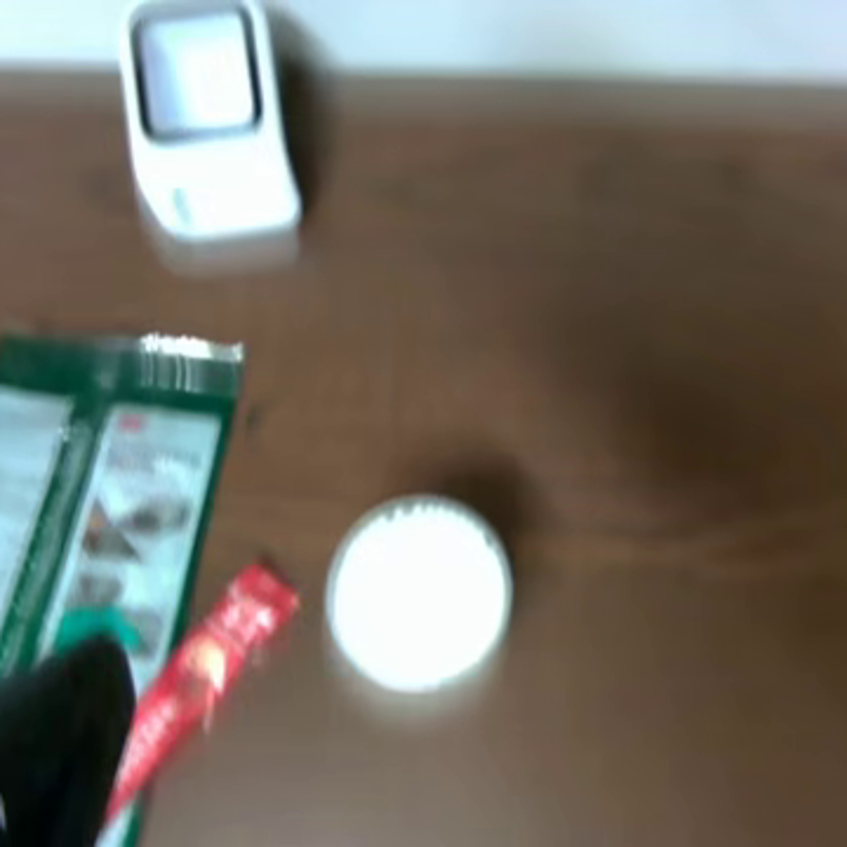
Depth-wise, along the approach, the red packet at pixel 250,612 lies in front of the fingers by 24.7 cm.
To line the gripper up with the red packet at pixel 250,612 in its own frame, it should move 13.6 cm to the left and 18.6 cm down.
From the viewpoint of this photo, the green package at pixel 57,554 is 39.7 cm away.
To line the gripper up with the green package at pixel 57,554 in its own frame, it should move 23.8 cm to the left and 15.7 cm down.
